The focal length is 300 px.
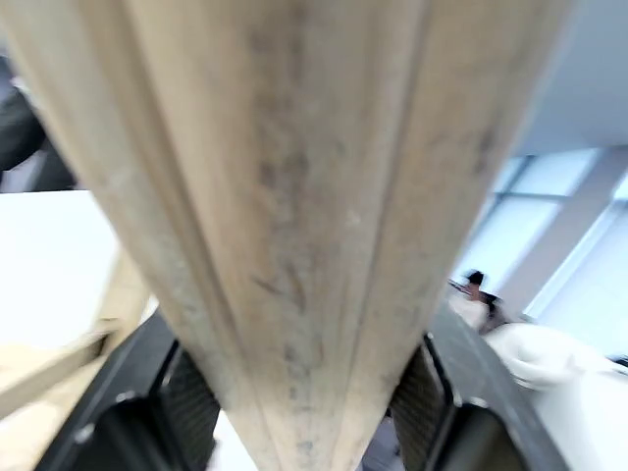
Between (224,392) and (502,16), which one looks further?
(224,392)

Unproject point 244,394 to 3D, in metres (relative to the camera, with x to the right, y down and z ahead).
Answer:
(-0.016, 0.032, 0.066)

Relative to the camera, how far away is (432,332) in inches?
2.39

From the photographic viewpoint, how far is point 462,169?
0.038 meters

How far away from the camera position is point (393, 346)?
5.7 cm

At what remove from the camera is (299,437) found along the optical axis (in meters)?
0.075

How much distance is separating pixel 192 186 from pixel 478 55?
36mm

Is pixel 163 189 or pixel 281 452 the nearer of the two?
pixel 163 189

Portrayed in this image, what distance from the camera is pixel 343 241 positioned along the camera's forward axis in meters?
0.042

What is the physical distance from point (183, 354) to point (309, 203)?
1.66 inches

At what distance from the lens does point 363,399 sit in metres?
0.067

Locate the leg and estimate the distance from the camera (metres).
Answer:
(295, 195), 0.037 metres

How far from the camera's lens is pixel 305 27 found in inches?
1.12

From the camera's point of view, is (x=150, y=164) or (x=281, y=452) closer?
(x=150, y=164)

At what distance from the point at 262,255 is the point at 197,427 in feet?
0.145

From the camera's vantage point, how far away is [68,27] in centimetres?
2.9

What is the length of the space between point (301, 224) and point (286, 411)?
0.159 ft

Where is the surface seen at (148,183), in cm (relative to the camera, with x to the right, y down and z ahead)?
(-2.2, -0.9, 3.9)
